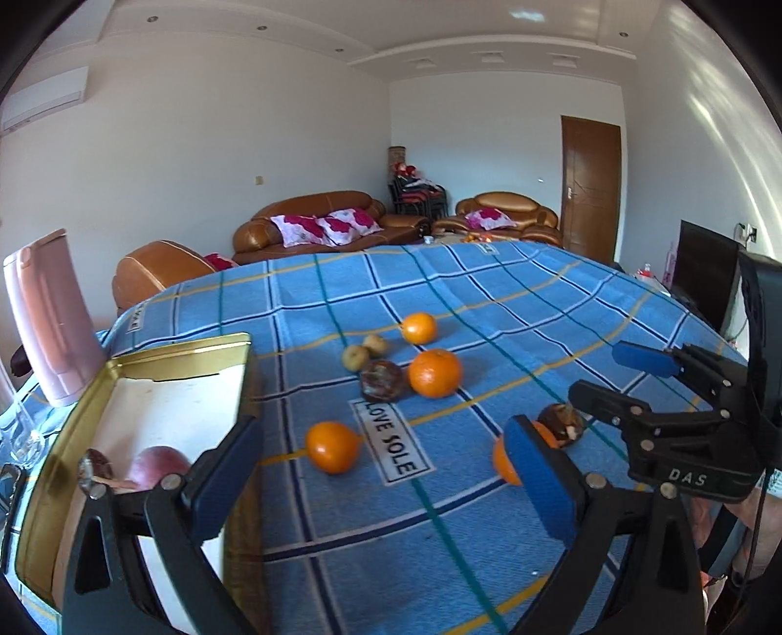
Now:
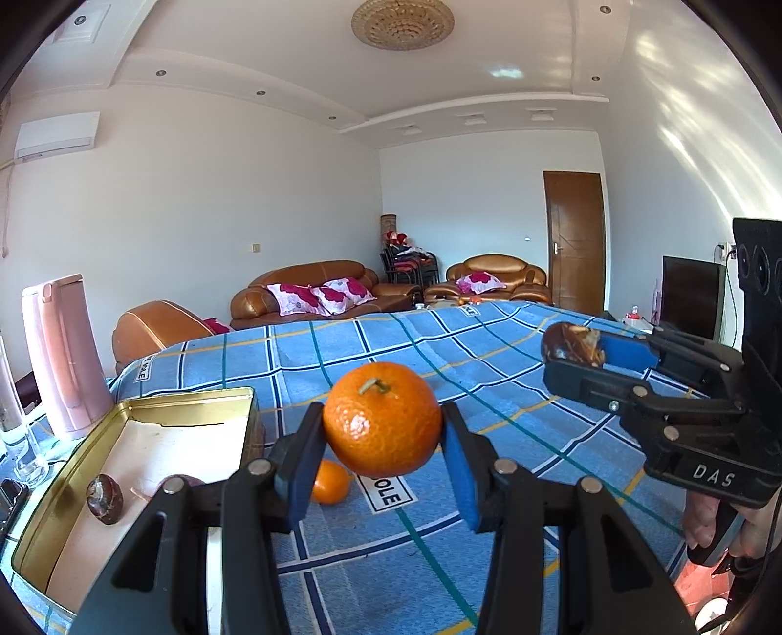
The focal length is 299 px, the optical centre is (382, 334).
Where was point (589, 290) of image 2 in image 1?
[600, 239]
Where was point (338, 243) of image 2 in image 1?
[345, 174]
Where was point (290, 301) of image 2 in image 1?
[294, 232]
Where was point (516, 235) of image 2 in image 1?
[529, 175]
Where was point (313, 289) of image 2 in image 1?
[318, 220]
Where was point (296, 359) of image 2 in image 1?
[299, 296]
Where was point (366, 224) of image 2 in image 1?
[374, 155]
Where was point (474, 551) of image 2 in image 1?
[496, 535]
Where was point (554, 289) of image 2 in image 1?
[565, 233]
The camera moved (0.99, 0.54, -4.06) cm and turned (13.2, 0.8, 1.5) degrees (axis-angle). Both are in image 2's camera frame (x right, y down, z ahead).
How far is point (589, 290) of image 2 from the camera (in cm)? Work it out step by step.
Same point in image 1: (600, 239)
Lens distortion: too large to triangulate
Estimated depth ≈ 352.6 cm
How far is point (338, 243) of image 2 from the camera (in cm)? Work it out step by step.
Same point in image 1: (345, 174)
Lens distortion: too large to triangulate
Estimated depth ≈ 383.8 cm
